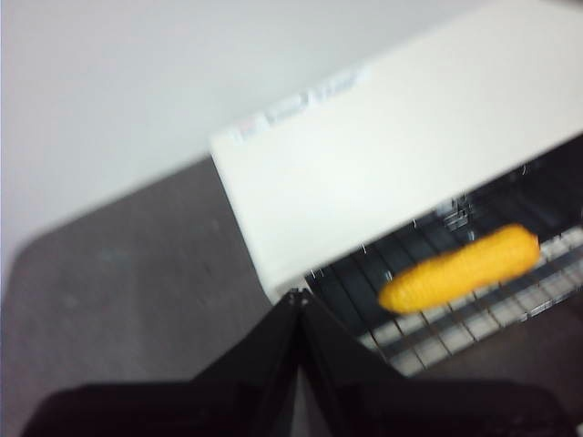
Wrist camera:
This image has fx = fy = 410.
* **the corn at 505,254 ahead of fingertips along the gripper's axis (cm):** 21.6
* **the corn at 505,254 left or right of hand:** right
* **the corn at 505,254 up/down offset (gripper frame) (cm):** down: 8.1
